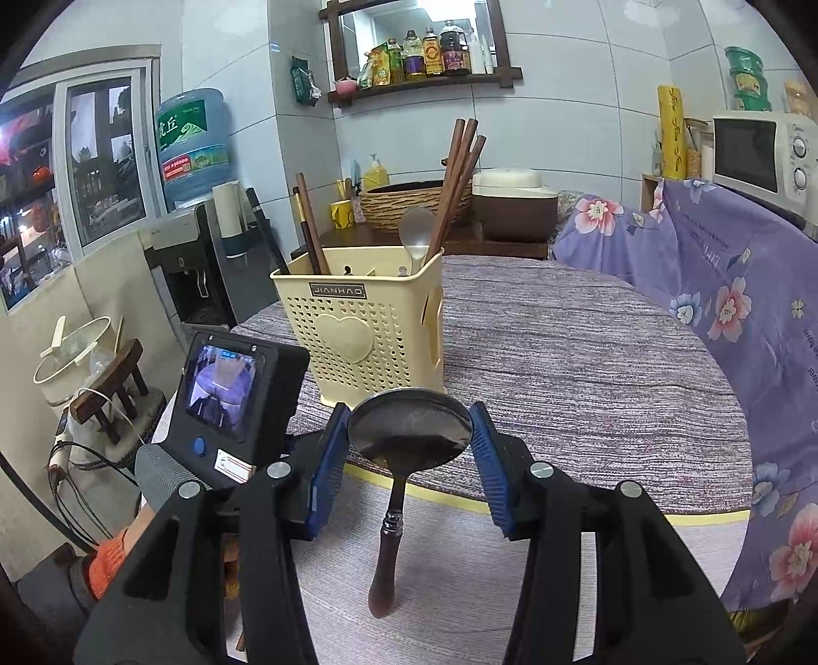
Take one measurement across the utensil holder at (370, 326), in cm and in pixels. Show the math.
Physical size ≈ 13.7 cm
Edges: (292, 328), (441, 325)
Size in pixels = sqrt((441 - 292)^2 + (328 - 325)^2) = 149 px
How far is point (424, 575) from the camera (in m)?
0.166
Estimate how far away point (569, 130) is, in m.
0.909
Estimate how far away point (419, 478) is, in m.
0.241
